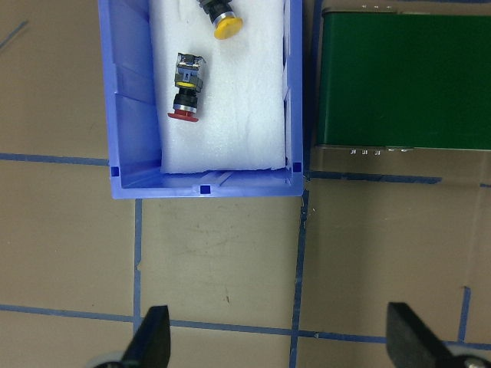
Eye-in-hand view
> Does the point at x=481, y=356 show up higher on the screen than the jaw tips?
No
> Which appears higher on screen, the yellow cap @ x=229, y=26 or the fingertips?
The yellow cap @ x=229, y=26
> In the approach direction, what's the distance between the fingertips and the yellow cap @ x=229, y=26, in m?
Approximately 0.292 metres
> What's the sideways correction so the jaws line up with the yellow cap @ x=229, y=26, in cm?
3.5 centimetres left
